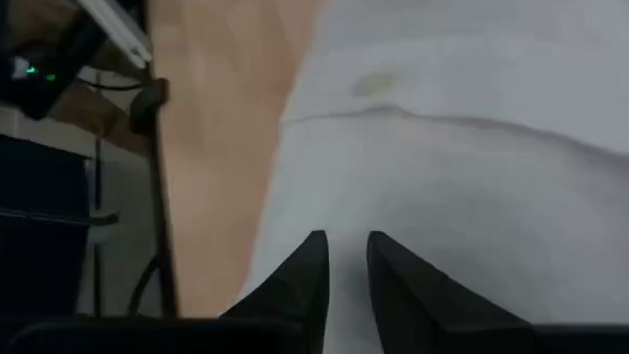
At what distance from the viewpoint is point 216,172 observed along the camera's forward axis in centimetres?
26.0

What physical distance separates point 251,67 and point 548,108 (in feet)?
0.65

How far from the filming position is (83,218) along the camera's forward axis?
2.04 meters

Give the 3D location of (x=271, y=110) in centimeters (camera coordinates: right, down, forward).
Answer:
(-3.0, -4.6, 24.0)

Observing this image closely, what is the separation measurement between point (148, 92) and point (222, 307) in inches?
8.54

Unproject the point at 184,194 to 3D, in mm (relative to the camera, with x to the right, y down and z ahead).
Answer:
(-104, 14, 276)

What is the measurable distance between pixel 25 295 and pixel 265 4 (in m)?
2.12

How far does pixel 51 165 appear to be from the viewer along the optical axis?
2090mm

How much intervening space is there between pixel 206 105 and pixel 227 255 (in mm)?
127

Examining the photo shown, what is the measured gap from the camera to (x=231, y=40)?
0.942ft

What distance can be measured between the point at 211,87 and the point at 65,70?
32.7 cm

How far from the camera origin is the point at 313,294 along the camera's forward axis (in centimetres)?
6.4

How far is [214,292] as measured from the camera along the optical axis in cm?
23.4

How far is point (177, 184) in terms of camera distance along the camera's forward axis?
28.4 centimetres

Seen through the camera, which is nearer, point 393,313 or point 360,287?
point 393,313

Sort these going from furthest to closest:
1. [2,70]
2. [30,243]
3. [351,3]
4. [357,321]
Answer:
[30,243] > [2,70] > [351,3] > [357,321]

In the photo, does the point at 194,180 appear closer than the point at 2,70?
Yes

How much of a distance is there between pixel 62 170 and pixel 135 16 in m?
2.21

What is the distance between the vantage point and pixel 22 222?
180.5 centimetres

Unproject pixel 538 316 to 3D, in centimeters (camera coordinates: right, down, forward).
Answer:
(7.6, 4.7, 11.6)

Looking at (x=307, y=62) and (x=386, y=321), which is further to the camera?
(x=307, y=62)

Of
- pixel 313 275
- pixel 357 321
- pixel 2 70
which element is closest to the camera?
pixel 313 275

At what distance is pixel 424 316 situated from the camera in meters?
0.06
